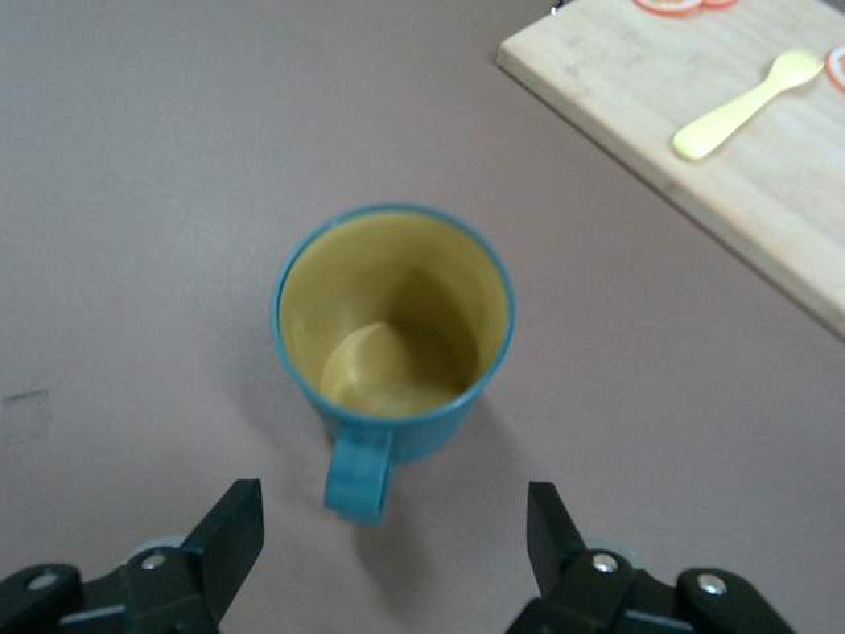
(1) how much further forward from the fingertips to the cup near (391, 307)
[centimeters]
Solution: 9.5 centimeters or so.
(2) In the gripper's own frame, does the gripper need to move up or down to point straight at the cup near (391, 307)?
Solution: Go up.
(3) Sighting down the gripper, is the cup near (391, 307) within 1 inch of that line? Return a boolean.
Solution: False
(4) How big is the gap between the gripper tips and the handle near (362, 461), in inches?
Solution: 0.8 inches in a straight line.
